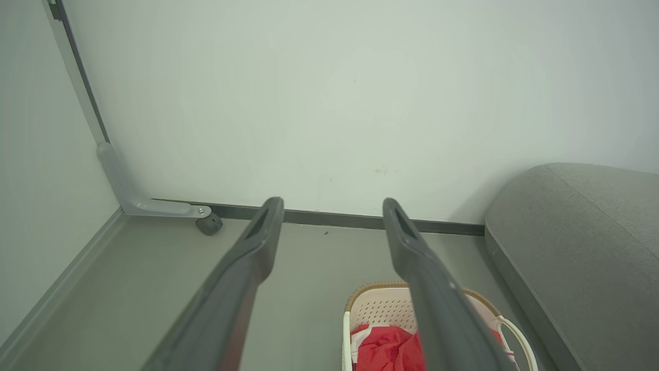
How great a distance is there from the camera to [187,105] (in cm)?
52.2

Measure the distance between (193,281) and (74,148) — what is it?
363 millimetres

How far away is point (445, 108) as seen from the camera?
54.8cm

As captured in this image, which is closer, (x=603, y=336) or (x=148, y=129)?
(x=603, y=336)

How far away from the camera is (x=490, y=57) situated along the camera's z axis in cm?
48.2

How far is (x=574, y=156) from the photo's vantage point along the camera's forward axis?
0.62 m

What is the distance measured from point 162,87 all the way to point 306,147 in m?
0.32

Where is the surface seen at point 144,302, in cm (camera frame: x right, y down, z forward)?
(-39.0, 22.1, 51.1)

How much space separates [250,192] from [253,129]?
18.7 centimetres

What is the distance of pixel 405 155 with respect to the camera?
622 millimetres

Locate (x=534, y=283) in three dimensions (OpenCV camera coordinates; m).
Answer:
(0.445, 0.187, 0.531)

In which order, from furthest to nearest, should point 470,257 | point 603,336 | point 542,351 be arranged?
point 470,257 > point 542,351 > point 603,336

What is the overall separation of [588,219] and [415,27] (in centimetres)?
48.6

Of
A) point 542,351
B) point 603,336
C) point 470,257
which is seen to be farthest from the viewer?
point 470,257

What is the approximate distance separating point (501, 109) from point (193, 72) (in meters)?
0.66

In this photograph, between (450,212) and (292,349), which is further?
(450,212)

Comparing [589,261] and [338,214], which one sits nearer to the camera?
[589,261]

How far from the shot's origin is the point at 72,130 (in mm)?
468

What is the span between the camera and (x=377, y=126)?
0.57 m

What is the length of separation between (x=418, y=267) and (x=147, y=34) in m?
0.60

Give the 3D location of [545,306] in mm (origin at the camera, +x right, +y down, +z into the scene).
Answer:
(446, 227, 500)

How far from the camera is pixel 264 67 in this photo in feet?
1.59

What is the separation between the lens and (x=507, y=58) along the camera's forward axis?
482 mm
